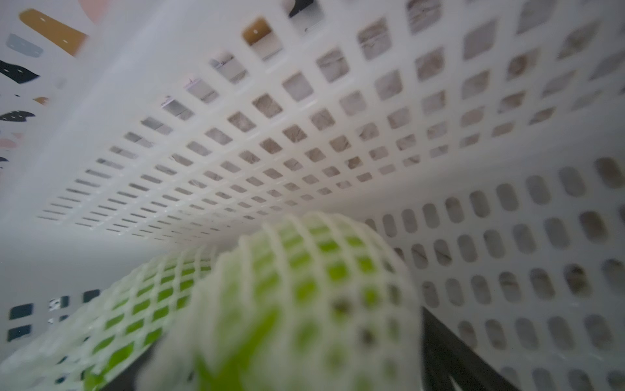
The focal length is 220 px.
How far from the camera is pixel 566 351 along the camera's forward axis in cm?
7.7

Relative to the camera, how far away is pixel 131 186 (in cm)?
9.3

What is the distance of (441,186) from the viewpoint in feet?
0.328

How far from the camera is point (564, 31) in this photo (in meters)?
0.050

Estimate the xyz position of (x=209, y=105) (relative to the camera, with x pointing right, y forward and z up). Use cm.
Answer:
(-2.7, 6.1, 2.3)

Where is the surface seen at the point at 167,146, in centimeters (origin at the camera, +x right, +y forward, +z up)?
(-4.7, 7.4, 1.5)

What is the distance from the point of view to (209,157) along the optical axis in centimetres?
8.0

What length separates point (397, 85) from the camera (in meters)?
0.059

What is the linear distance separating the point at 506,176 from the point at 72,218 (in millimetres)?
204

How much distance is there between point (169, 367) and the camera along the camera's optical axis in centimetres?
6.4

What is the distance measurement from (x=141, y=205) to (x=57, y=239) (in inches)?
2.51

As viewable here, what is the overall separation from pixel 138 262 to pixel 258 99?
0.518 ft

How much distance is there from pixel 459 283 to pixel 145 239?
182mm

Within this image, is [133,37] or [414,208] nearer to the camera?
[133,37]

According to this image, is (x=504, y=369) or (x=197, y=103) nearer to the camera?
(x=197, y=103)

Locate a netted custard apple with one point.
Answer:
(297, 297)

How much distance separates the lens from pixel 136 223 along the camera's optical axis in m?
0.125

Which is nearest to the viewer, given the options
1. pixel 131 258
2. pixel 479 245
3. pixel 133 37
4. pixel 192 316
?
pixel 133 37
